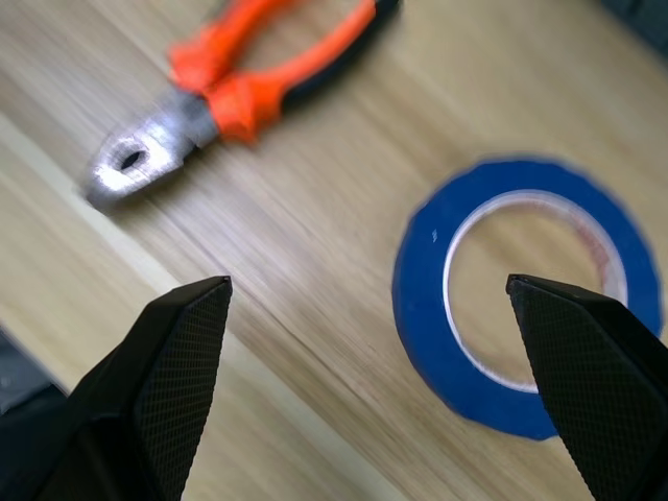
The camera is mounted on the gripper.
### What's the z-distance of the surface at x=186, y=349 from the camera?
7.2 cm

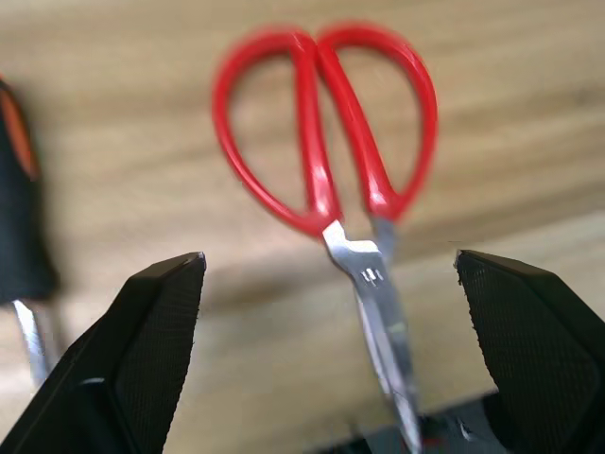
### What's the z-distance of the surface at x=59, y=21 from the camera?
15.3 cm

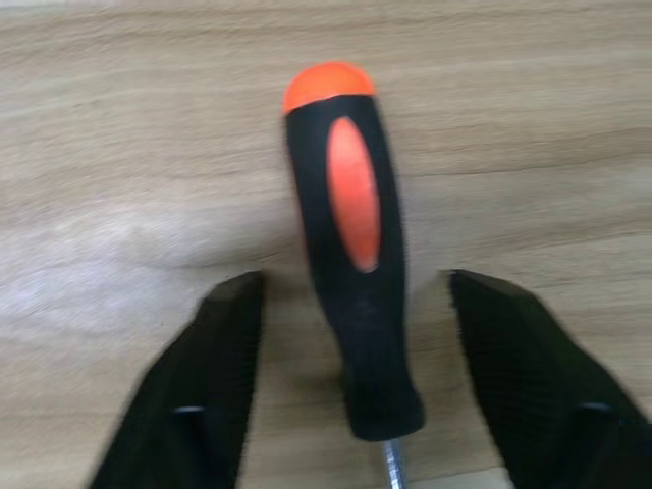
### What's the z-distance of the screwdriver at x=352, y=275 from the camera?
9.2 cm

